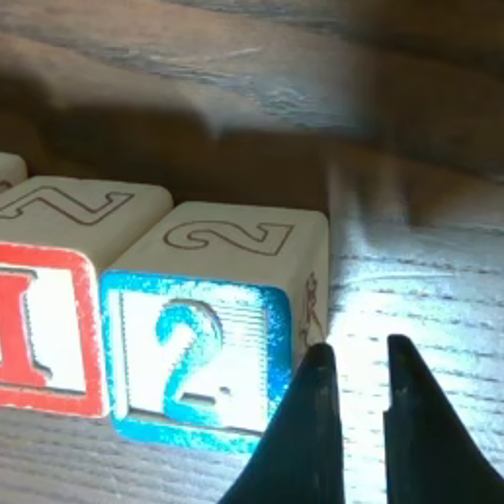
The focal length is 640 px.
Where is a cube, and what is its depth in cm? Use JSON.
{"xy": [16, 256], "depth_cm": 9.4}
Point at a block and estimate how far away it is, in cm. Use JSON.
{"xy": [215, 292], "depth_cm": 9.1}
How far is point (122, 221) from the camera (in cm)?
10.3
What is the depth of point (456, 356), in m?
0.122
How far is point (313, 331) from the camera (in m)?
0.106
